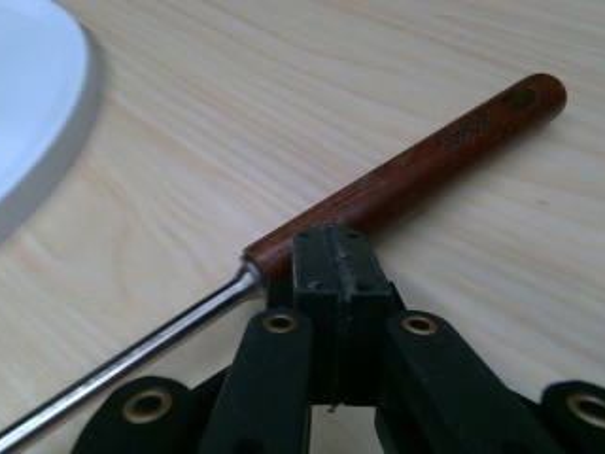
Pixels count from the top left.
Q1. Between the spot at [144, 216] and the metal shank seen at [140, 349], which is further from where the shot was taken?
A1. The spot at [144, 216].

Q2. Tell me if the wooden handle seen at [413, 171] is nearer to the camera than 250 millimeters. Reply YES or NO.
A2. YES.

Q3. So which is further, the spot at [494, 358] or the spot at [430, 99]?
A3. The spot at [430, 99].

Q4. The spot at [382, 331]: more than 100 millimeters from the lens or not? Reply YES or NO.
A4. NO.

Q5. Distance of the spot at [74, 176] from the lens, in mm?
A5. Approx. 155 millimeters.

